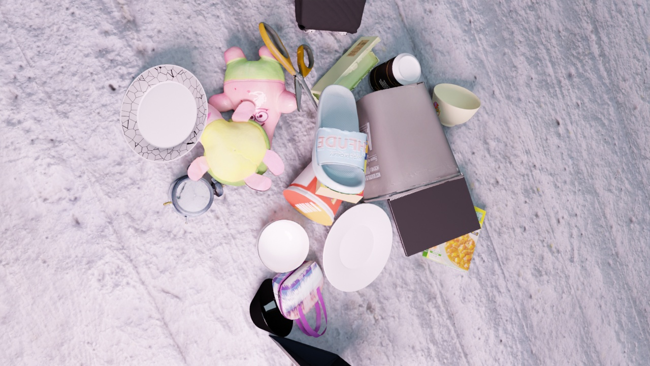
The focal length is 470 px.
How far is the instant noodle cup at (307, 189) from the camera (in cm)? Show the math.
Edge pixels: (293, 181), (334, 220)
Real size ≈ 12.3 cm
Size in the image = sqrt((334 - 293)^2 + (220 - 181)^2) = 57 px
Distance from the camera = focal length * real size / size in the image = 470 * 12.3 / 57 = 101.4 cm
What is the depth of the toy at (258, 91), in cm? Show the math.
Edge pixels: (224, 60), (296, 104)
Real size ≈ 17.5 cm
Size in the image = sqrt((296 - 224)^2 + (104 - 60)^2) = 84 px
Distance from the camera = focal length * real size / size in the image = 470 * 17.5 / 84 = 97.9 cm
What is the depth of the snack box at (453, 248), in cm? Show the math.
Edge pixels: (475, 206), (454, 268)
Real size ≈ 16.6 cm
Size in the image = sqrt((475 - 454)^2 + (268 - 206)^2) = 65 px
Distance from the camera = focal length * real size / size in the image = 470 * 16.6 / 65 = 120.0 cm
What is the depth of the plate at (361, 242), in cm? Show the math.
Edge pixels: (357, 204), (357, 291)
Real size ≈ 19.8 cm
Size in the image = 291 - 204 = 87 px
Distance from the camera = focal length * real size / size in the image = 470 * 19.8 / 87 = 107.0 cm
